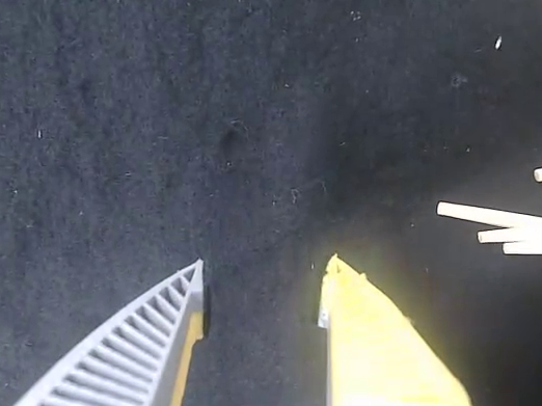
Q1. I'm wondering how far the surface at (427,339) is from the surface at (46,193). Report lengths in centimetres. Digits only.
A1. 16.2

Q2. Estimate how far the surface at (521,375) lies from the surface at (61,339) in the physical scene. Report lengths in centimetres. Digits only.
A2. 18.4

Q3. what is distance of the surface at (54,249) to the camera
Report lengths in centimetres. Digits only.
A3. 19.5

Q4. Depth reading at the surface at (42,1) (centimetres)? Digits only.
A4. 18.3

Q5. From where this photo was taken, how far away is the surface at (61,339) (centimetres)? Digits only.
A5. 20.0

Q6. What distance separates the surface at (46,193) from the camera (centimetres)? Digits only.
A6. 19.3

